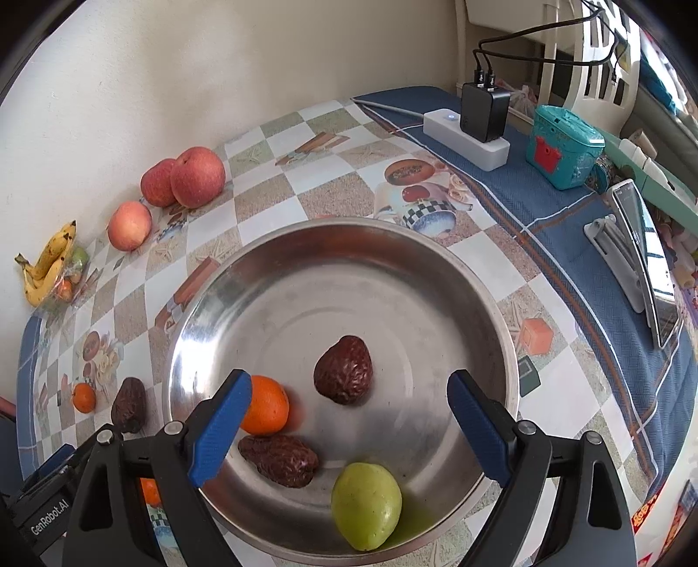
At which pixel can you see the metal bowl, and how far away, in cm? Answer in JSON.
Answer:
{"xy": [414, 312], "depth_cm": 18.4}

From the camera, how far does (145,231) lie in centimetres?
28.5

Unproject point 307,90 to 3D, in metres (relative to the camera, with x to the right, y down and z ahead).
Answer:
(-0.069, -0.362, 0.355)

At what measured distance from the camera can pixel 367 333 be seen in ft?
0.61

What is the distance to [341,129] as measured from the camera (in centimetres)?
32.6

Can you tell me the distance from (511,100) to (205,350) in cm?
58.1

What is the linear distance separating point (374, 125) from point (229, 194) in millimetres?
220

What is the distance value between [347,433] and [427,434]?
0.05 metres

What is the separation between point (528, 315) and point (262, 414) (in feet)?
0.64

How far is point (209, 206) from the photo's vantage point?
0.29m

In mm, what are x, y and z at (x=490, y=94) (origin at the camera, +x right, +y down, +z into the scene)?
(142, -204, 178)

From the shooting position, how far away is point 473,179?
0.750 feet

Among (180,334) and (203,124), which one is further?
(203,124)

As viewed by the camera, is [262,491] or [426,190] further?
[426,190]

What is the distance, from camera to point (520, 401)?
14.3 centimetres

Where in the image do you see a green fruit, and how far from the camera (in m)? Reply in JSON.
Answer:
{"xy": [365, 506], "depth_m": 0.103}

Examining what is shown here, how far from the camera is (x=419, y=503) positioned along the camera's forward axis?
119 mm

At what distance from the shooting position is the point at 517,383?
0.400ft

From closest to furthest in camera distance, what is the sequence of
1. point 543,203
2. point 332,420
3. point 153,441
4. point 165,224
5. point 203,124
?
point 153,441, point 332,420, point 543,203, point 165,224, point 203,124
